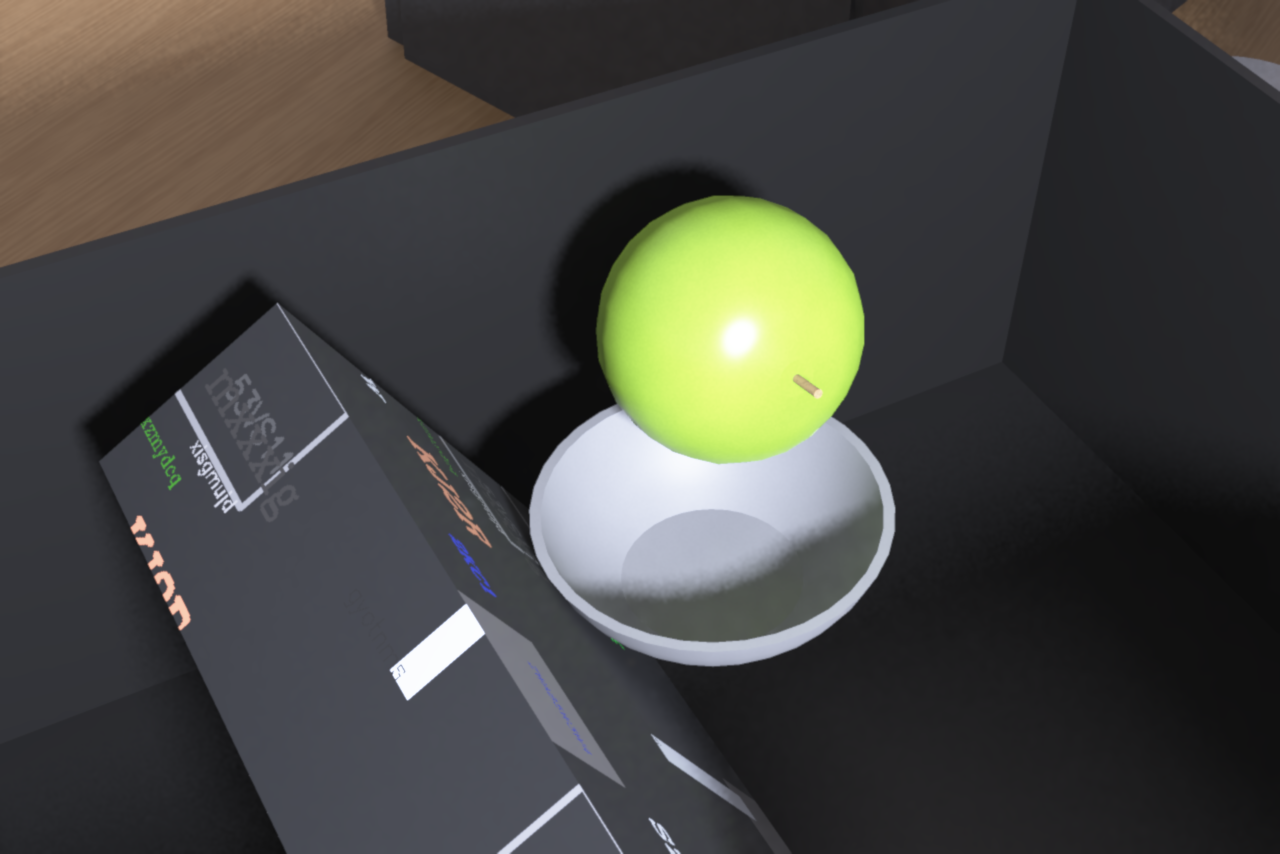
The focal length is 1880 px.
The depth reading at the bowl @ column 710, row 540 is fifty-four centimetres.
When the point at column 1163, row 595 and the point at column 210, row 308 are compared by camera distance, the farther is the point at column 1163, row 595.
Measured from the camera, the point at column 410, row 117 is eighty-one centimetres away.
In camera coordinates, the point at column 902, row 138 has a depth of fifty-nine centimetres.
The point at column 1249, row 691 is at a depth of fifty-nine centimetres.
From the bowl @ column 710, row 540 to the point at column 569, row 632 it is eight centimetres.
